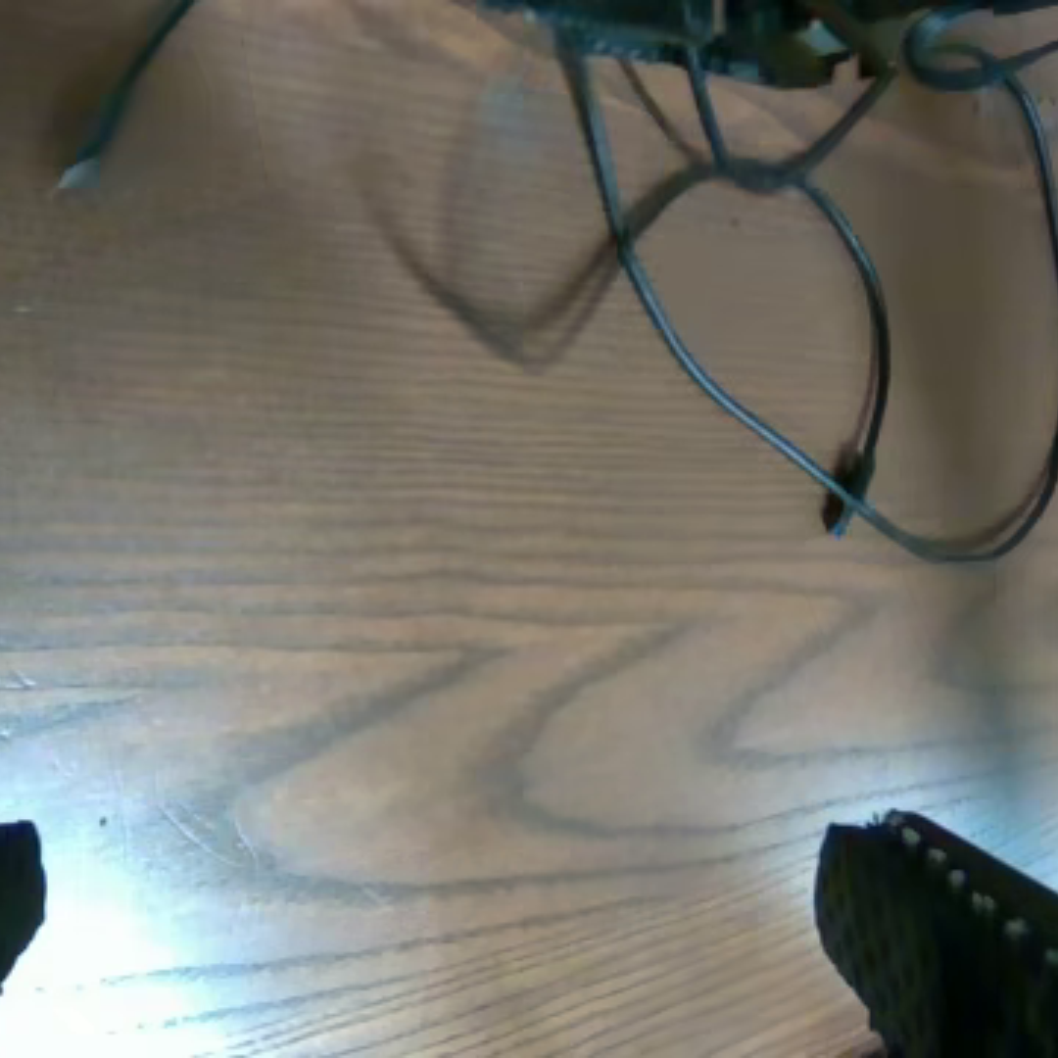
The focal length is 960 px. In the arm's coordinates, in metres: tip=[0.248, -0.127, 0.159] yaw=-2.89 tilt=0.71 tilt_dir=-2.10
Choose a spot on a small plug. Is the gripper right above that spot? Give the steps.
Small plug: at (856, 471)
Where the gripper would land: (82, 675)
Offset right in the picture ≈ 0.303 m
Offset up in the picture ≈ 0.066 m
Picture right, in the arm's axes = (cos(yaw), sin(yaw)) = (cos(-2.89), sin(-2.89)) = (-0.969, -0.249)
Picture up, in the arm's axes = (-sin(yaw), cos(yaw)) = (0.249, -0.969)
Move = offset right × picture right + offset up × picture up = 0.303 × (-0.969, -0.249) + 0.066 × (0.249, -0.969) = (-0.277, -0.139) m
Goal = tip + move = (0.248, -0.127) + (-0.277, -0.139) = (-0.029, -0.266) m
Distance to move = √((-0.277)² + (-0.139)²) = 0.310 m
Lined up (within 0.02 m)? 0.310 ≥ 0.02, so no
